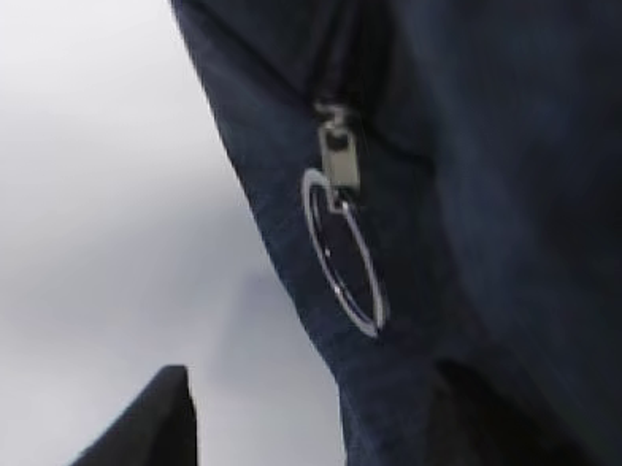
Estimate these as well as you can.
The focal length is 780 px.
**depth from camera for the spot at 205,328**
19 centimetres

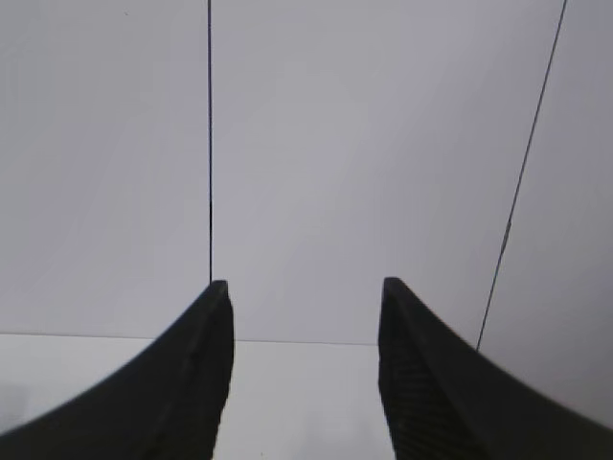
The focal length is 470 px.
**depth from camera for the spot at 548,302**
67 centimetres

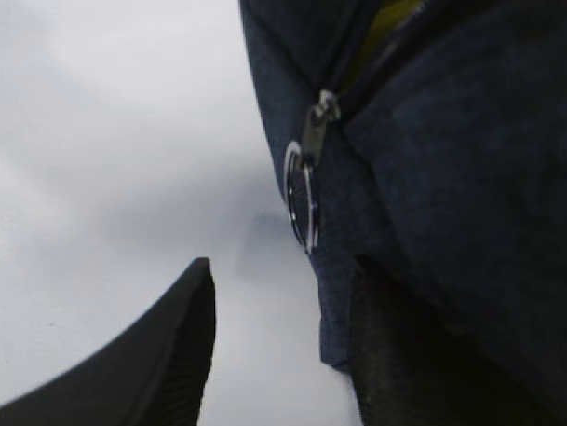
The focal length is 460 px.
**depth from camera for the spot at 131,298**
19 centimetres

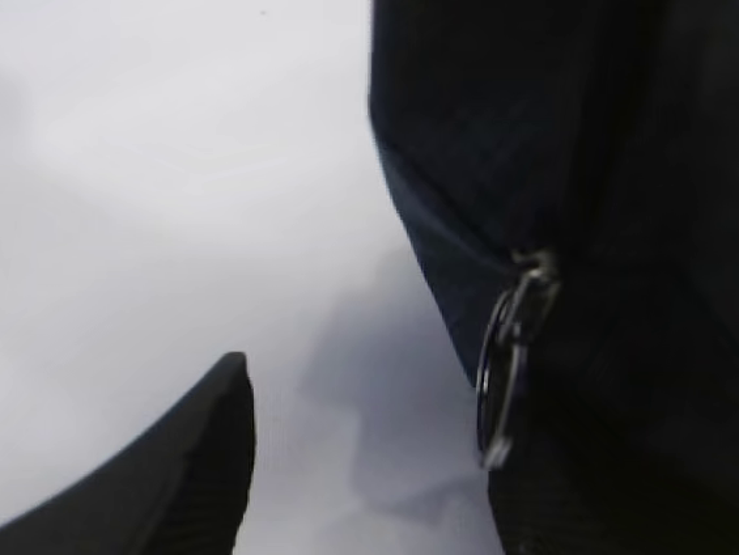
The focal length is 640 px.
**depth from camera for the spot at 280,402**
16 centimetres

